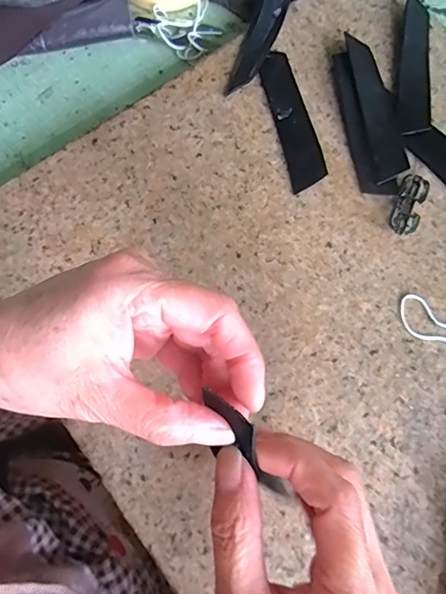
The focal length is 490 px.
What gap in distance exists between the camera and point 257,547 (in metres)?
0.182

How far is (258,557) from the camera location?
18.2cm

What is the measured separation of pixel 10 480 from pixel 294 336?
25.8cm

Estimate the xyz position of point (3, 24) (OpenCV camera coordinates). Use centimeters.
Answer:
(-17.0, -21.2, 37.2)

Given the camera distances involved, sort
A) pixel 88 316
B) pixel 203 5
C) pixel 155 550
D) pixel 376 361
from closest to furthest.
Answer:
pixel 88 316 < pixel 155 550 < pixel 376 361 < pixel 203 5

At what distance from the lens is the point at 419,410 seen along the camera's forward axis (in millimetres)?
295

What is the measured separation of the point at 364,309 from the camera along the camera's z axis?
0.311 meters

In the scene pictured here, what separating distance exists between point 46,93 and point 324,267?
0.836 feet

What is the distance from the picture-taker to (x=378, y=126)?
13.38 inches

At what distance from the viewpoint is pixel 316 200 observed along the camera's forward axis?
0.331m

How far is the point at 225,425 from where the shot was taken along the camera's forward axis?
0.625 feet

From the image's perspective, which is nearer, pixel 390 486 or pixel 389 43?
pixel 390 486

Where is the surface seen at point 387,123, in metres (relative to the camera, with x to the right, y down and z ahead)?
(0.116, -0.123, 0.342)

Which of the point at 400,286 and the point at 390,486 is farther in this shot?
the point at 400,286

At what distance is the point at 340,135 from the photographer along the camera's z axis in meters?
0.346

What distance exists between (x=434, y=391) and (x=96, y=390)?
21.1cm

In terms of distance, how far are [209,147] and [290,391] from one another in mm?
176

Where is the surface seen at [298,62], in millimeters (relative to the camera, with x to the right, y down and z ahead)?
(57, -176, 362)

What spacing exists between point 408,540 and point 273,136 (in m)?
0.269

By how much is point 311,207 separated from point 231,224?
0.055 meters

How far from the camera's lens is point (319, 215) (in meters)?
0.329

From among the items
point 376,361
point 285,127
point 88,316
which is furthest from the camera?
point 285,127

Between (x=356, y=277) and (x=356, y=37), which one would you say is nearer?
(x=356, y=277)
